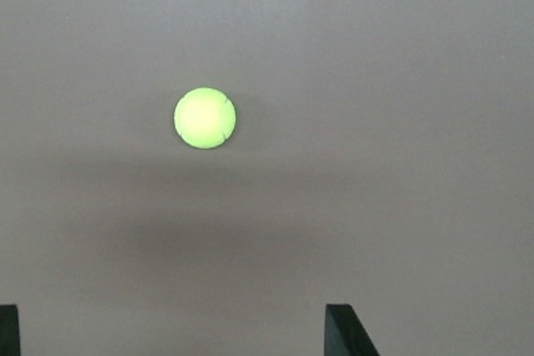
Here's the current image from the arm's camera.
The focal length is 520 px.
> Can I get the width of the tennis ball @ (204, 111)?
2.5 inches
